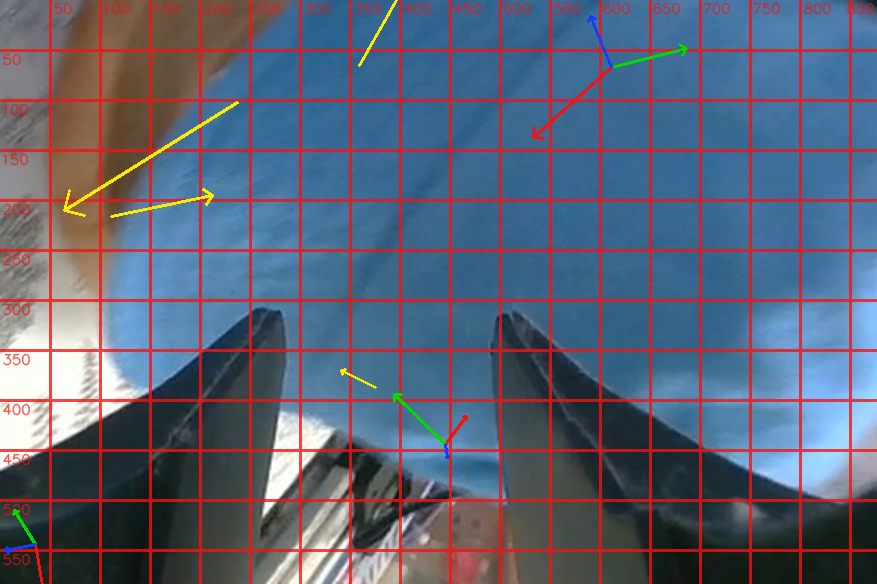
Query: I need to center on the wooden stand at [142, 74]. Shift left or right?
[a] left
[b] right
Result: a
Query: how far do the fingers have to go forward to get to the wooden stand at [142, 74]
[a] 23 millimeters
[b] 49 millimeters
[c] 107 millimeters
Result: c
